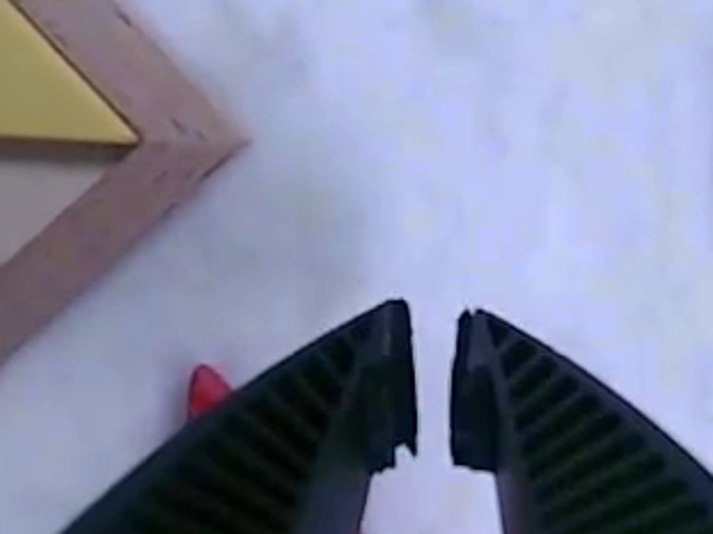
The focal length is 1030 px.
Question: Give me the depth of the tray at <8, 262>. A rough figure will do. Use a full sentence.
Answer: Measured from the camera, the tray at <8, 262> is 15 cm away.

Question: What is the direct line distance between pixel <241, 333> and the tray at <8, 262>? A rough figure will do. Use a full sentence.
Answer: The segment joining pixel <241, 333> and the tray at <8, 262> has a length of 3 cm.

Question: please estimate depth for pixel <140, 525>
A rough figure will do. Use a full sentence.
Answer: Along the camera's viewing axis, pixel <140, 525> is 9 cm out.

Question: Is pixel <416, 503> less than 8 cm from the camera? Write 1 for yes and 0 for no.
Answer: 0

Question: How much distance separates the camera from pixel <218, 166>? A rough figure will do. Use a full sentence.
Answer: Pixel <218, 166> has a depth from the camera of 14 cm.

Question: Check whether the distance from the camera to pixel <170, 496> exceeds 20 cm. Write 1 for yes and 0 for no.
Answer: 0

